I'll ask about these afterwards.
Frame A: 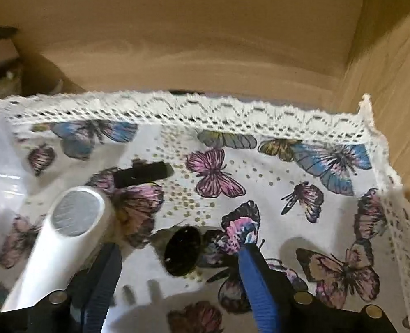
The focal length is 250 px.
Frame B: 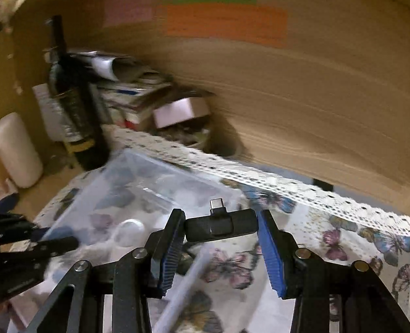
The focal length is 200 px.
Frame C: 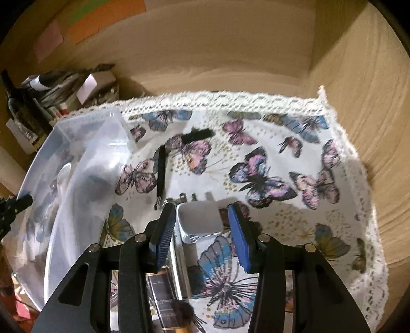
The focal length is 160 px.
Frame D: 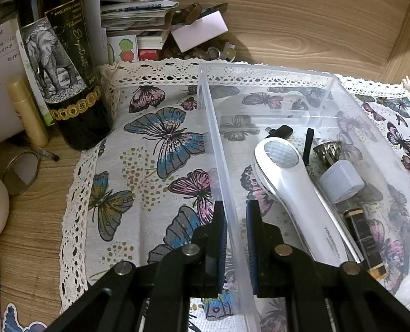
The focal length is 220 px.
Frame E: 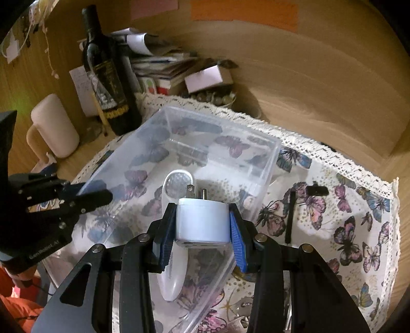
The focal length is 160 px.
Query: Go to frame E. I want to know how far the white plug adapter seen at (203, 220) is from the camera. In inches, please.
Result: 3.8 in
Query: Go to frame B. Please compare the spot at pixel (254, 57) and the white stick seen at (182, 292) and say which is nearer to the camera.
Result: The white stick seen at (182, 292)
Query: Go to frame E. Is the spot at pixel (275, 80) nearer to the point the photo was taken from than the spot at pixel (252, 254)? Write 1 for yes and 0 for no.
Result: 0
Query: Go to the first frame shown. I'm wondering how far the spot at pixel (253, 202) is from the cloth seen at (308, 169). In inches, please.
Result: 2.7 in
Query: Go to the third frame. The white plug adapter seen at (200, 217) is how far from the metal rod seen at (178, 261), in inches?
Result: 2.1 in
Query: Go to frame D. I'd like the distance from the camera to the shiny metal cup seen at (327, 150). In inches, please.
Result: 8.3 in
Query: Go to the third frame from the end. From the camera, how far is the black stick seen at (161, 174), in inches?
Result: 7.6 in
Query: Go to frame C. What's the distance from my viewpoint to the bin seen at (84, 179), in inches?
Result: 7.9 in
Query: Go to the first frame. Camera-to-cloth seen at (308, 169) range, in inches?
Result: 8.6 in
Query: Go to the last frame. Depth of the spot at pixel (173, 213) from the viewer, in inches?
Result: 4.1 in
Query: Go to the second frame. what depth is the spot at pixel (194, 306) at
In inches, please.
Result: 7.2 in
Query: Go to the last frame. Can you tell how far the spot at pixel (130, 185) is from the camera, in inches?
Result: 8.5 in
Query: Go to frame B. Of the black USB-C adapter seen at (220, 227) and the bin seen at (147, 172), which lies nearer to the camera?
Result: The black USB-C adapter
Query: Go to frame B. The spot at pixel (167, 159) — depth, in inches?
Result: 13.0 in
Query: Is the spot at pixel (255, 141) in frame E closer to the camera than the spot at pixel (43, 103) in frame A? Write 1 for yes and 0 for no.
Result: 1
